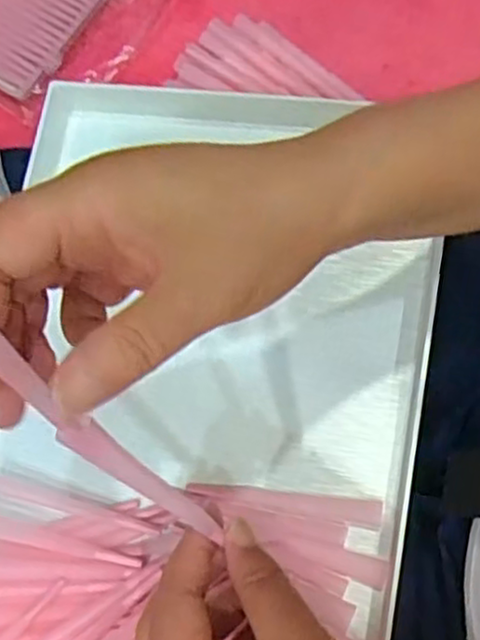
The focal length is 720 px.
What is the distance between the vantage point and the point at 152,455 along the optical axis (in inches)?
16.35

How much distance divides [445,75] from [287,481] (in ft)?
1.399

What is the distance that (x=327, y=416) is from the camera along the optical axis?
0.399 metres

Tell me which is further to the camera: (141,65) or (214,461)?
(141,65)

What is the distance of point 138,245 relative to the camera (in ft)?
0.780

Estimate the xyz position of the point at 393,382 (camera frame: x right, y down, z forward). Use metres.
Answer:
(0.087, 0.036, 0.398)

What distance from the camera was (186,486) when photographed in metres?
0.404

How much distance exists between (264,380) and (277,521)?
0.259ft

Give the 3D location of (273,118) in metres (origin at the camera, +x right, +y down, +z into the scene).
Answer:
(0.022, -0.122, 0.452)

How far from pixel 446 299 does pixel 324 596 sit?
176 mm

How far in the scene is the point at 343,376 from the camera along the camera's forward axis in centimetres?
40.4

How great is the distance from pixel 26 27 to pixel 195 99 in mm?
273

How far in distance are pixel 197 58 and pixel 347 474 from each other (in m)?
0.387

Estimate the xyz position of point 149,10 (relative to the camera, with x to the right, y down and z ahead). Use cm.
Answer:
(-7.7, -26.6, 65.3)

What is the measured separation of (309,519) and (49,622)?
0.148 meters

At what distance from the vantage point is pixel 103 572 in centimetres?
38.6

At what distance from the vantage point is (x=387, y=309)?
0.413m

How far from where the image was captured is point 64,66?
0.631m

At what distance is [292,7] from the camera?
0.662m
